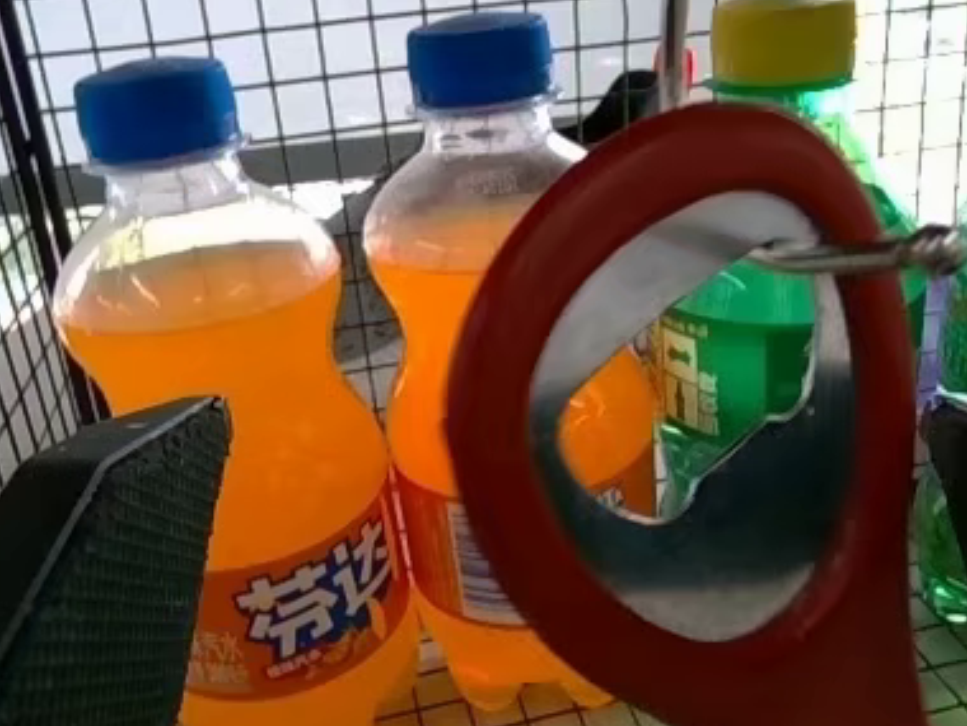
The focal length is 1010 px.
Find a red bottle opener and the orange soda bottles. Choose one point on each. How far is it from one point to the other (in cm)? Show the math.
Red bottle opener: at (695, 510), depth ~ 8.8 cm
Orange soda bottles: at (273, 434), depth ~ 21.3 cm
Difference in the image plane ~ 6.4 cm
Depth difference = 21.3 - 8.8 = 12.5 cm
Total distance = sqrt(difference in the image plane**2 + depth difference**2) = sqrt(6.4**2 + 12.5**2) = 14.0 cm
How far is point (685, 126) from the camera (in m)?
0.08
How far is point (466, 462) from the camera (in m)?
0.07
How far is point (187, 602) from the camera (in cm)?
8.7
